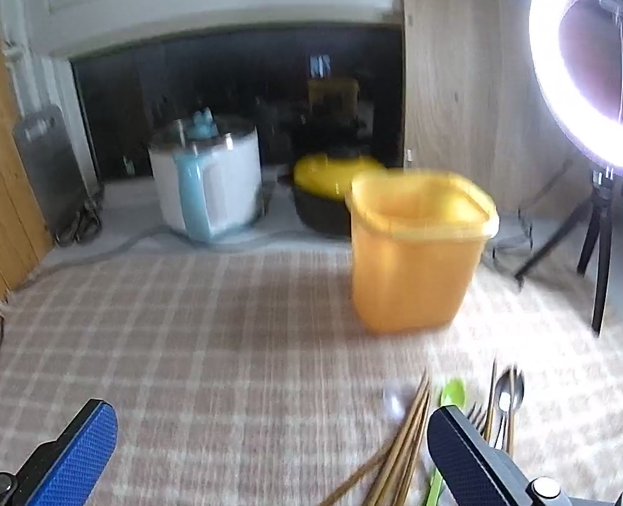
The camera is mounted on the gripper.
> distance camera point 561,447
About 27cm.
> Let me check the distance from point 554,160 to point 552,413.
About 51cm.
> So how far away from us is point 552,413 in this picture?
About 30cm.
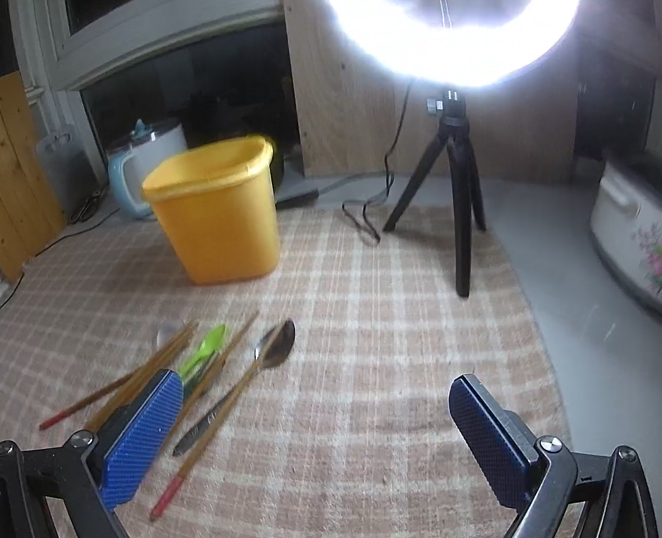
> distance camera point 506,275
About 35cm.
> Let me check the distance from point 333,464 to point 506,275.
About 28cm.
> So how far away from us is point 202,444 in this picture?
About 23cm.
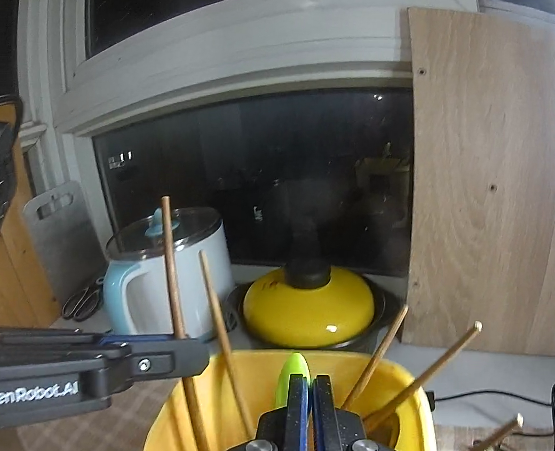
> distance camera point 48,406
About 6cm.
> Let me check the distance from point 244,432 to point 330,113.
About 41cm.
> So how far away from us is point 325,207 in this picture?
About 50cm.
